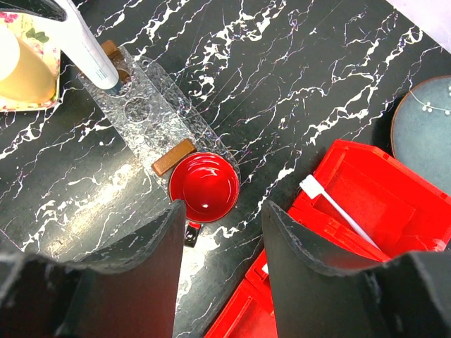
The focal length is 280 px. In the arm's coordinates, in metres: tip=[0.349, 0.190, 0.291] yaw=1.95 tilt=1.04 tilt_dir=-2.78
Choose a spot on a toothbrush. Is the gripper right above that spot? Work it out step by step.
Toothbrush: pixel (311, 186)
Spot straight below the gripper: (223, 213)
Offset right in the image ≈ 0.120 m
Offset up in the image ≈ 0.037 m
Image right, in the arm's axes = (cos(yaw), sin(yaw)) = (cos(1.95), sin(1.95)) = (-0.370, 0.929)
Image up, in the arm's axes = (-sin(yaw), cos(yaw)) = (-0.929, -0.370)
Move = offset right × image right + offset up × image up = 0.120 × (-0.370, 0.929) + 0.037 × (-0.929, -0.370) = (-0.079, 0.098) m
Goal = tip + move = (0.349, 0.190) + (-0.079, 0.098) = (0.270, 0.288) m
Length of the move = √((-0.079)² + 0.098²) = 0.126 m
Lined up (within 0.02 m)? 0.126 ≥ 0.02, so no
